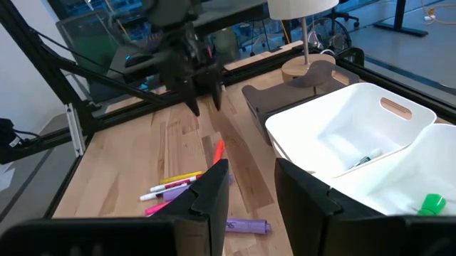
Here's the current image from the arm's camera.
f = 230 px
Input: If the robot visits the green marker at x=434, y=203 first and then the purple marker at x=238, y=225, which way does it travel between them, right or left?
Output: Left
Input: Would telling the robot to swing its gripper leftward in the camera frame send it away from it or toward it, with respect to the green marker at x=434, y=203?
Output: Away from it
